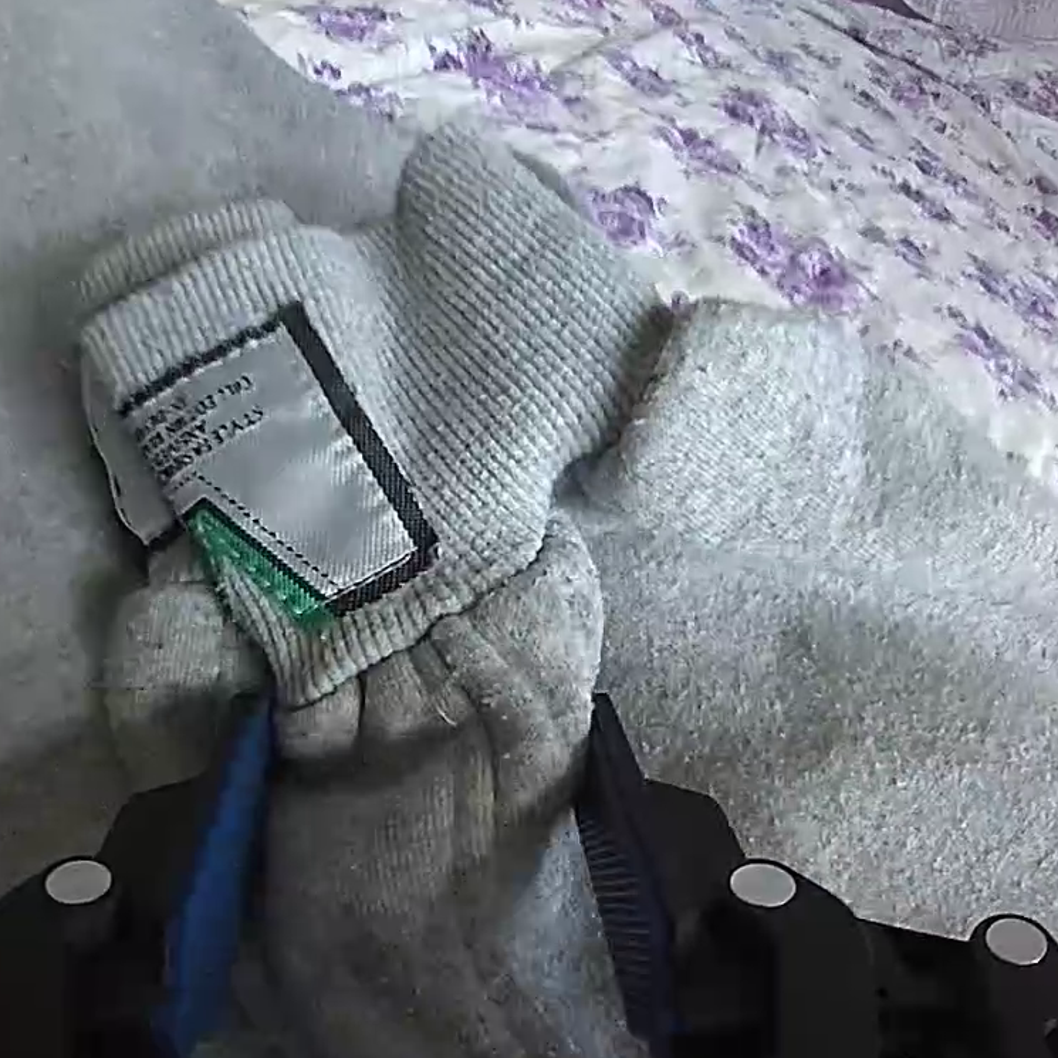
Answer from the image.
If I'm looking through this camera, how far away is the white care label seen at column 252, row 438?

5.0 in

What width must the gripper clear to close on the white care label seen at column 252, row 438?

1.2 in

